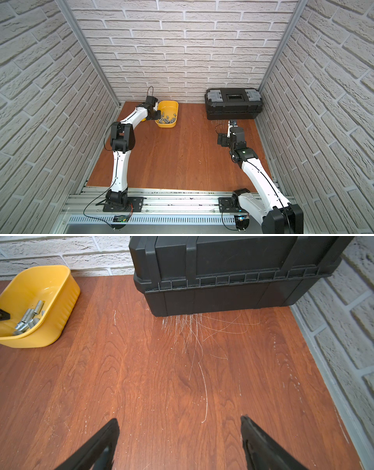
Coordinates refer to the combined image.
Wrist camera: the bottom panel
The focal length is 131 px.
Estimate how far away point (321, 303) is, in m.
0.357
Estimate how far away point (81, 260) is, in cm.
44.9
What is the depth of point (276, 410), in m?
0.250
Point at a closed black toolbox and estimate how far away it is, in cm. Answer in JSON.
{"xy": [232, 276], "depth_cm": 26.6}
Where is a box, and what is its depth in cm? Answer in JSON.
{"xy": [66, 296], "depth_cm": 38.4}
